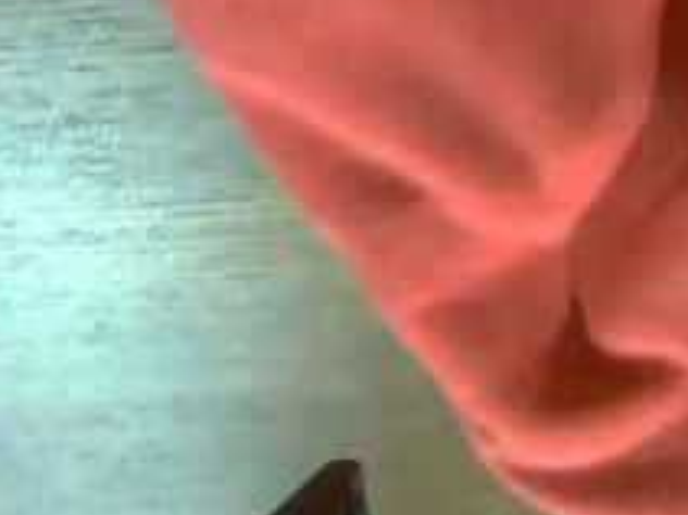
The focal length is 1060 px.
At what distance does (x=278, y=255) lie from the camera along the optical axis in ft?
0.60

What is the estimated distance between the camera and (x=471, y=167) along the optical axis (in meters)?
0.14

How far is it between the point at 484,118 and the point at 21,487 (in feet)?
0.49

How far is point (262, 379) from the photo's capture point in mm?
204

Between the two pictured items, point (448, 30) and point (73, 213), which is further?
point (73, 213)

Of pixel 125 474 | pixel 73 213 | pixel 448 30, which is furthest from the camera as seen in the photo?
pixel 125 474

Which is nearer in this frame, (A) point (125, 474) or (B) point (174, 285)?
(B) point (174, 285)

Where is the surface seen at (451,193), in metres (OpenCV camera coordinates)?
(0.014, -0.008, 0.142)

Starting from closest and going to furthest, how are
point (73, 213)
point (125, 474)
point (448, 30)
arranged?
point (448, 30), point (73, 213), point (125, 474)

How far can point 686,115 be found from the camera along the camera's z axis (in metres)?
0.14

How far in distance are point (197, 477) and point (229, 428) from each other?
1.8 cm

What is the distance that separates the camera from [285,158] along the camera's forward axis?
14.5 centimetres

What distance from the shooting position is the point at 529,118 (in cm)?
13.2

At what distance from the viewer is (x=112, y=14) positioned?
6.17 inches

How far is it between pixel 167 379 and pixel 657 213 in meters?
0.10

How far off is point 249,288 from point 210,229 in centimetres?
1.4

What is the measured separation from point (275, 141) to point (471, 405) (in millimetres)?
54

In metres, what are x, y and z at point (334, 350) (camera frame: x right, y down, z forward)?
(-0.001, 0.016, 0.195)

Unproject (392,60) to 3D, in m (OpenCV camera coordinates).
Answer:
(0.006, -0.024, 0.130)

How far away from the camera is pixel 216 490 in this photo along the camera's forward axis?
23.0cm

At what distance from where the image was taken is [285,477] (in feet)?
0.73
